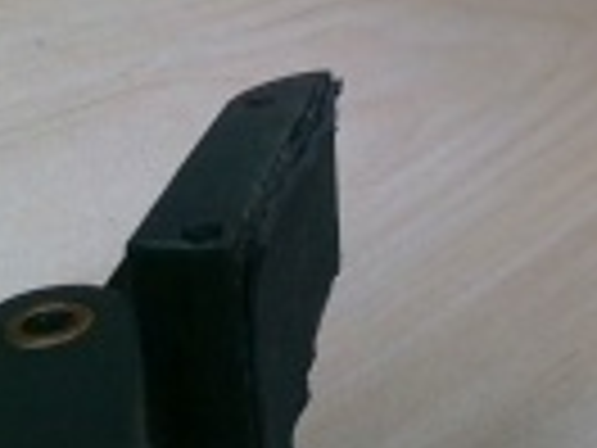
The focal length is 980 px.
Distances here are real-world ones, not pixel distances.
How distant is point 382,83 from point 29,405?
0.114 metres

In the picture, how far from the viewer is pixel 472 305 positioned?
5.98 inches

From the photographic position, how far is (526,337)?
0.490 ft

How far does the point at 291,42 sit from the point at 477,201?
4.4 cm

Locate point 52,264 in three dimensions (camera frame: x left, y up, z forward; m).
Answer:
(0.035, -0.005, 0.153)

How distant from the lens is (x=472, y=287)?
0.153 meters

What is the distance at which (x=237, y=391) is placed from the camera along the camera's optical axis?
78 mm

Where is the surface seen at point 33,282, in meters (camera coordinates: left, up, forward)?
(0.037, -0.008, 0.152)

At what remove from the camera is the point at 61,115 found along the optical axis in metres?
0.166

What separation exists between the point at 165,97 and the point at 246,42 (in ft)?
0.057

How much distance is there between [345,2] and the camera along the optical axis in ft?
0.586

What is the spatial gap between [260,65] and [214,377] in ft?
0.331

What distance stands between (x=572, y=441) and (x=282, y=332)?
7.4cm

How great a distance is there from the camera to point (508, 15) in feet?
0.586

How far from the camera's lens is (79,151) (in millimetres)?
162

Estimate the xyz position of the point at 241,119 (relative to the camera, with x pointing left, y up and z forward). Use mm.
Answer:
(5, 10, 94)

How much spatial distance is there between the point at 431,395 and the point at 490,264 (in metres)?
0.023

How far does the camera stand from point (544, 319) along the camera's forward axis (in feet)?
0.496
